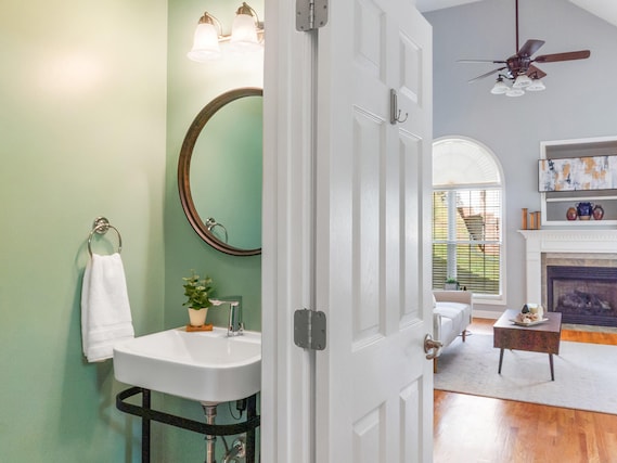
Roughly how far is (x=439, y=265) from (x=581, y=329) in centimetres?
214

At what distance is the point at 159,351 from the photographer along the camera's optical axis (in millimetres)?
1724

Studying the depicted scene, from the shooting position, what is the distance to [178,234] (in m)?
2.02

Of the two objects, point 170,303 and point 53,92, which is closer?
point 53,92

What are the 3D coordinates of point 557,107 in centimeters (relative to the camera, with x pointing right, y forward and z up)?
(347, 616, 172)

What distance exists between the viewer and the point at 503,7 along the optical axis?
6.52 meters

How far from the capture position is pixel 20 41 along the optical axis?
1.54 metres

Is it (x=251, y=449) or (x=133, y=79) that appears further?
(x=133, y=79)

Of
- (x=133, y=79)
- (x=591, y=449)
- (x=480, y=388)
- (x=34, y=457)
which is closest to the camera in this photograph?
(x=34, y=457)

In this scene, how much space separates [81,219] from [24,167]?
27cm

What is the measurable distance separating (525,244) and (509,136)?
5.20ft

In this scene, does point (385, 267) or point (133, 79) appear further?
point (133, 79)

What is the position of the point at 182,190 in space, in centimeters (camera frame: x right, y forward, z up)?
(-55, 198, 18)

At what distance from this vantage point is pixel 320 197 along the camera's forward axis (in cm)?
107

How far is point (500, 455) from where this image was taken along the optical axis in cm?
253

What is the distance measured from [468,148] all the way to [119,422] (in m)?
6.29

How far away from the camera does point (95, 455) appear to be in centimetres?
178

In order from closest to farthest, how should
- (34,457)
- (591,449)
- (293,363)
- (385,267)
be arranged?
(293,363) < (385,267) < (34,457) < (591,449)

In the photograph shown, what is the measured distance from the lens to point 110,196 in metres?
1.83

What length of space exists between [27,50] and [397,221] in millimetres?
1372

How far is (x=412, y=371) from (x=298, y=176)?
809 millimetres

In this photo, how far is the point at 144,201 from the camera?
1.97 m

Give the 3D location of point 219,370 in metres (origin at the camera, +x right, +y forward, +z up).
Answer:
(-0.26, 1.34, -0.41)
